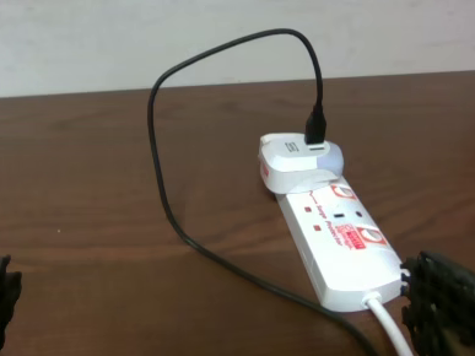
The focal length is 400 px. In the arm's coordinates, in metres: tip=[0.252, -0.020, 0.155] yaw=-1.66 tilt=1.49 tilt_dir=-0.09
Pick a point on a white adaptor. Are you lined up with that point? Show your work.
White adaptor: pixel (296, 160)
Where the gripper would land, going straight down: below the picture
Offset right in the picture: about 0.074 m
Offset up in the picture: about 0.225 m
Picture right, in the arm's axes = (cos(yaw), sin(yaw)) = (cos(-1.66), sin(-1.66)) = (-0.089, -0.996)
Picture up, in the arm's axes = (-sin(yaw), cos(yaw)) = (0.996, -0.089)
Move = offset right * picture right + offset up * picture up = 0.074 * (-0.089, -0.996) + 0.225 * (0.996, -0.089) = (0.218, -0.094) m
New position = tip + move = (0.252, -0.020) + (0.218, -0.094) = (0.470, -0.114) m
Distance to move = sqrt(0.218^2 + (-0.094)^2) = 0.237 m
Lined up (within 0.02 m)? 0.237 >= 0.02, so no
